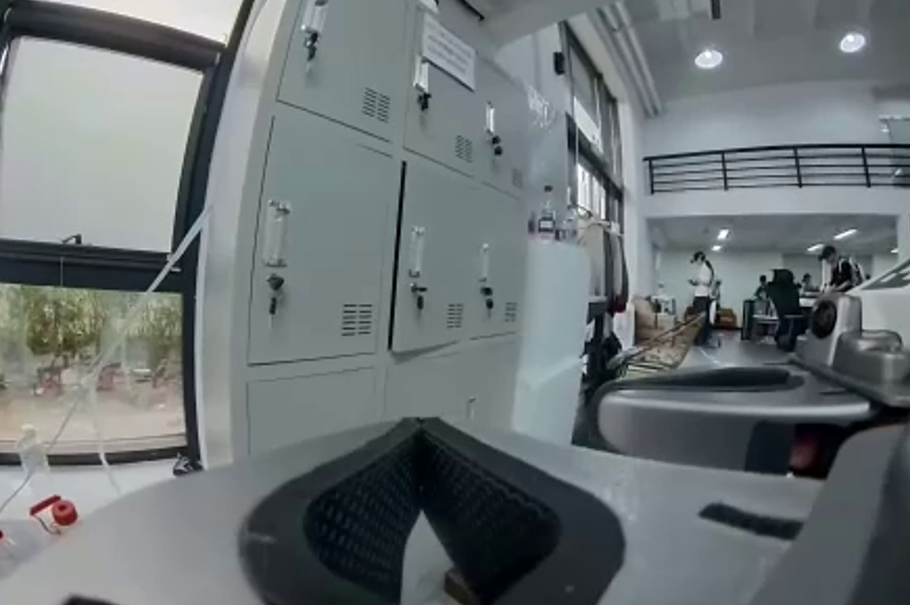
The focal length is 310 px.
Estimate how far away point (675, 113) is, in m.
4.960
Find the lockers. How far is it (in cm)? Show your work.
Location: (339, 215)
Edge pixels: (312, 357), (336, 126)
Size in pixels = √((336 - 312)² + (357 - 126)²) = 232 px
True size ≈ 43.2 cm
Depth = focal length × true size / size in pixels = 310 × 43.2 / 232 = 57.7 cm
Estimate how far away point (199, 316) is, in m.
0.888
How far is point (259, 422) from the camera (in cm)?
47.5
